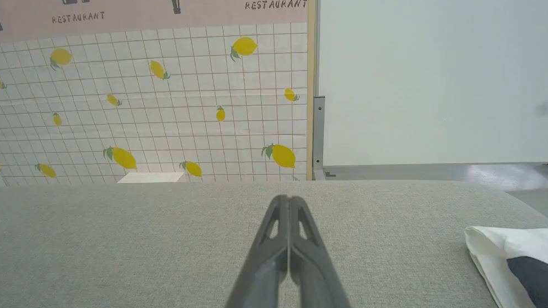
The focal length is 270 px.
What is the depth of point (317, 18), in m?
0.802
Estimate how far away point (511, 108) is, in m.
0.957
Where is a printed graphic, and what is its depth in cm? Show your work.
Position in the image: (279, 152)
Edge pixels: (263, 148), (295, 161)
Apparent size = sqrt((295 - 263)**2 + (161 - 148)**2) = 35 px
Actual size ~ 11.4 cm
Distance = focal length * actual size / apparent size = 270 * 11.4 / 35 = 87.9 cm
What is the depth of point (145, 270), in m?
0.273
